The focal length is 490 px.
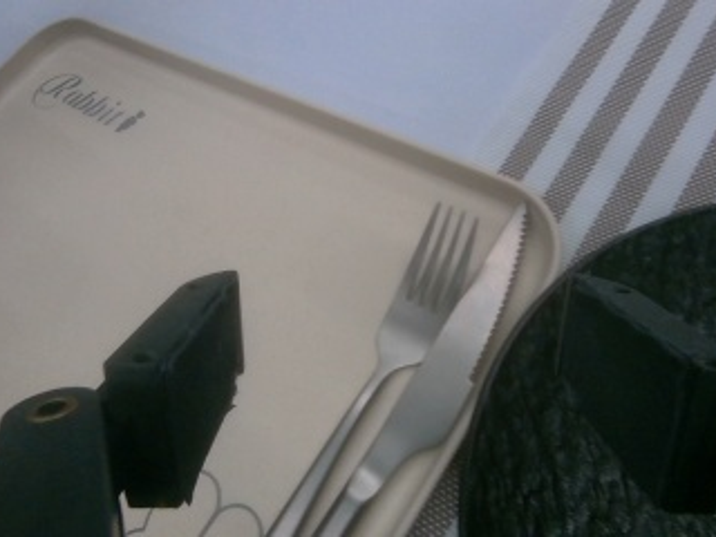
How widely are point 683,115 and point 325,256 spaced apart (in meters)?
0.16

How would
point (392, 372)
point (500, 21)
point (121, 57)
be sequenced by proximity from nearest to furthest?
point (392, 372) < point (500, 21) < point (121, 57)

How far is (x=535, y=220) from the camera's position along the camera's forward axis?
19.0 cm

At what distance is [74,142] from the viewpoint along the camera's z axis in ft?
0.94

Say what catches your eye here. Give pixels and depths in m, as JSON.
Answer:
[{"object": "knife", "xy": [457, 341], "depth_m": 0.181}, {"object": "fork", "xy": [408, 325], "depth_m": 0.192}]

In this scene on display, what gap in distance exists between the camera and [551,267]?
0.18 metres

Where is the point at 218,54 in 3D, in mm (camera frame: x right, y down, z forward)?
(-85, -130, 294)

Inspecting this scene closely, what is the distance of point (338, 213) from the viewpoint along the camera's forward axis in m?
0.22

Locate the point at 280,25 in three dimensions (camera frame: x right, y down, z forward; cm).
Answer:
(-4.6, -14.6, 29.1)

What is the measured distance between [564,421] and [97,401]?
5.36 inches

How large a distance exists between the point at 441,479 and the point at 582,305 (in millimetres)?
102

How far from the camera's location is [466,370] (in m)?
0.17

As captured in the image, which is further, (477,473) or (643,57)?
(643,57)

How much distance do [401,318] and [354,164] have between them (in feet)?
0.27

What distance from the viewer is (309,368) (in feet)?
0.64

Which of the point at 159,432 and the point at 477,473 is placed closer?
the point at 159,432

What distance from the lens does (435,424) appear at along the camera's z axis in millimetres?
170

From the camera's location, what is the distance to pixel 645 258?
16.3 centimetres
